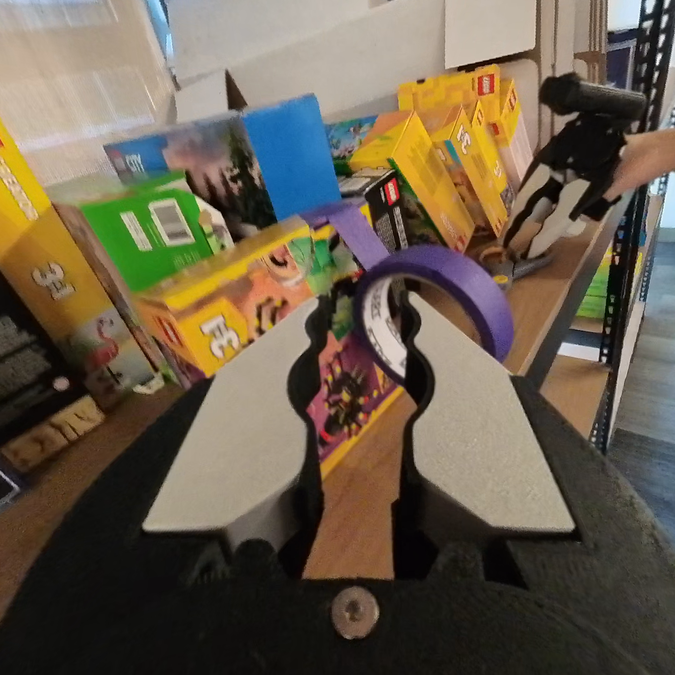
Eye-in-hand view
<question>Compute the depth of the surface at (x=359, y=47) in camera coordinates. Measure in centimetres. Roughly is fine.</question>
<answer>51 centimetres</answer>
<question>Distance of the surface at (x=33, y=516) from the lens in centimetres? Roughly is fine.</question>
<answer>32 centimetres</answer>
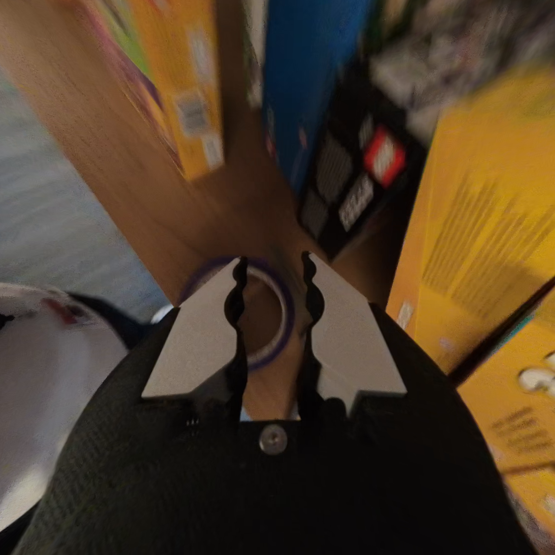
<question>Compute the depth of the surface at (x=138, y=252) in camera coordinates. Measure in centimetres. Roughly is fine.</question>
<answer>22 centimetres</answer>
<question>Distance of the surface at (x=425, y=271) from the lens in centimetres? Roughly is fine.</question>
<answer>14 centimetres</answer>
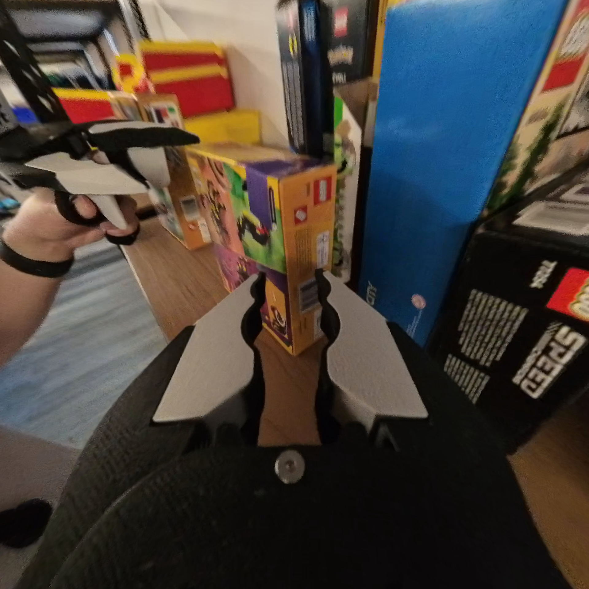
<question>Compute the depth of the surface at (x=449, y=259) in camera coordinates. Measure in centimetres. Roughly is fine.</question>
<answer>15 centimetres</answer>
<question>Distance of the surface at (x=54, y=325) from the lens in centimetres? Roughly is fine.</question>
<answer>202 centimetres</answer>
